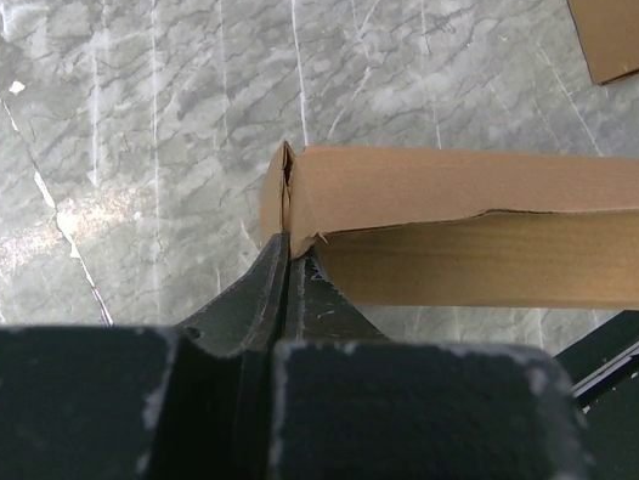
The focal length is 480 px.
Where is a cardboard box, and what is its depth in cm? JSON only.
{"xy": [591, 242], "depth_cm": 17.7}
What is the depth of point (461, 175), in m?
0.16
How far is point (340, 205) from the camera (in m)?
0.14
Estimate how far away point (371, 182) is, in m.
0.15
